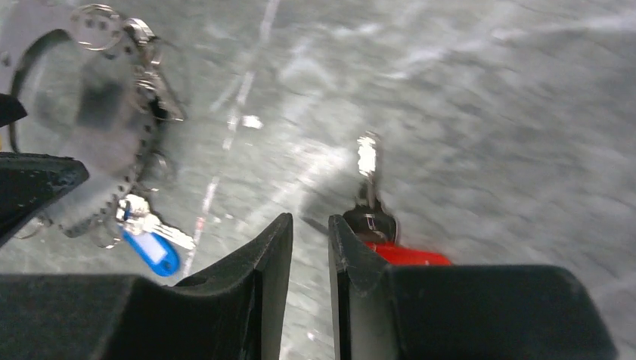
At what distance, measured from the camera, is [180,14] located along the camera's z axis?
0.152 metres

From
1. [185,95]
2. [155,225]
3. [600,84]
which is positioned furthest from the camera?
[155,225]

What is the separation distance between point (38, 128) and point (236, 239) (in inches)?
6.14

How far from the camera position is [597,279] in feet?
0.392

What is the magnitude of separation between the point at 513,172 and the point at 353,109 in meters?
0.065

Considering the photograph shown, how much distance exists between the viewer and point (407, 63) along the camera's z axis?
0.402 ft

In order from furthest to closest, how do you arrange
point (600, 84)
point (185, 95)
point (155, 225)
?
point (155, 225) > point (185, 95) > point (600, 84)

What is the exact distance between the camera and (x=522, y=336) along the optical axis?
2.9 centimetres

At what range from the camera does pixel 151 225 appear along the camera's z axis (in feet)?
0.653

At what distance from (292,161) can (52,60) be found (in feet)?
0.525

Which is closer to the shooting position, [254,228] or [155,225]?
[254,228]

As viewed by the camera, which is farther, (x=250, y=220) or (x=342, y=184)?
(x=250, y=220)

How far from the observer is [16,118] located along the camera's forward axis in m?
0.202

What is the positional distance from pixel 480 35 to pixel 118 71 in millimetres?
175

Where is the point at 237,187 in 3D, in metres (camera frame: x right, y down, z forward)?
(-0.041, 0.004, 0.168)

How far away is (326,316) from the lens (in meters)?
0.171

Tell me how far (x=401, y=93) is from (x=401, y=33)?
2.2cm

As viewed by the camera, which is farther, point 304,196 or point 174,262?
point 174,262

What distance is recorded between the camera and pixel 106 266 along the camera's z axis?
231mm

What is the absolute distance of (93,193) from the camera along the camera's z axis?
20.9cm

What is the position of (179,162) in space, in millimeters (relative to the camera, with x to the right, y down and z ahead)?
(-75, -9, 178)

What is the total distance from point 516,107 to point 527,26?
2.6cm

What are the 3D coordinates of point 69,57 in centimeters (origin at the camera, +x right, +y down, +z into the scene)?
(-14.1, -6.9, 18.6)
